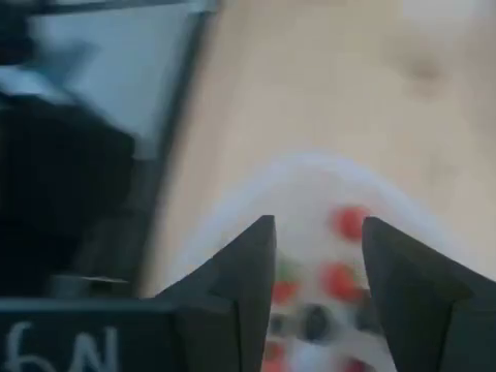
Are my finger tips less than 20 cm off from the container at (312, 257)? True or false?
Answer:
True
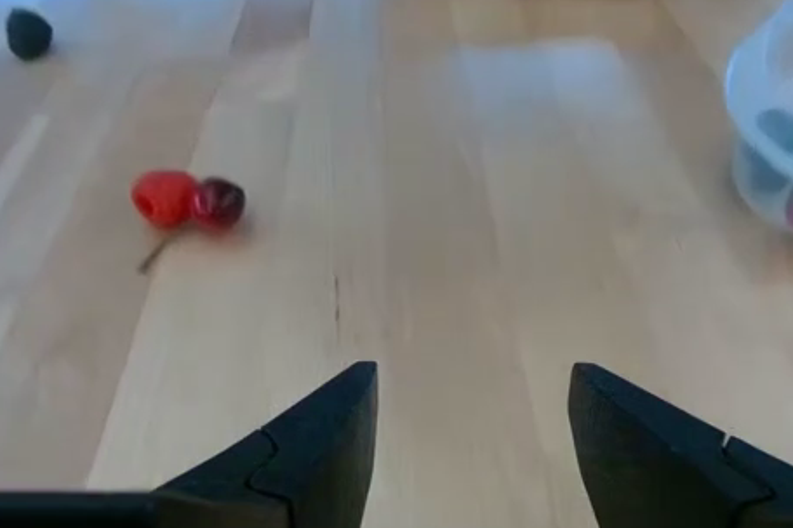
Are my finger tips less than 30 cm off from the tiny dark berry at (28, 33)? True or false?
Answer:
False
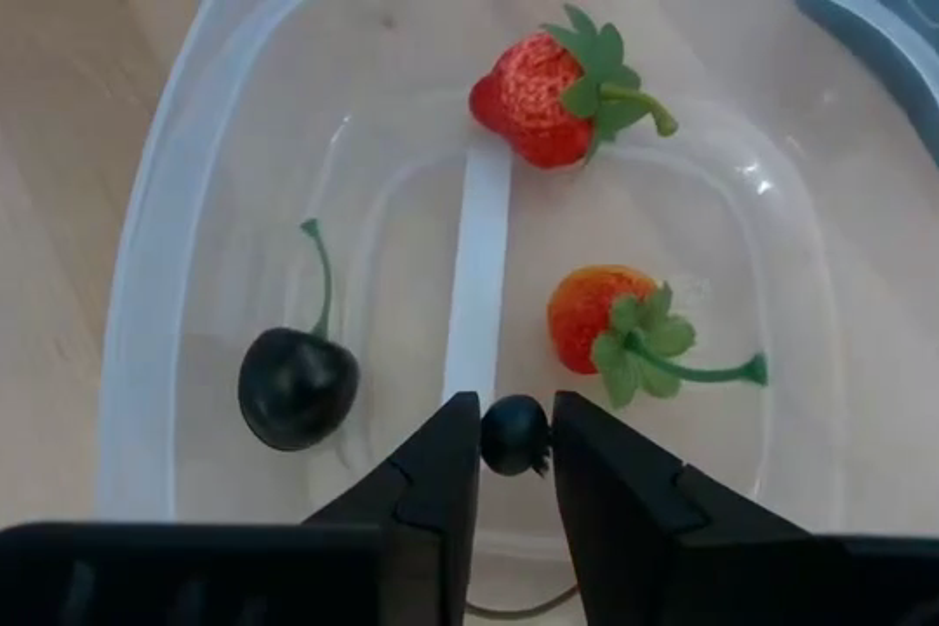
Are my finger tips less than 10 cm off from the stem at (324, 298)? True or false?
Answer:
True
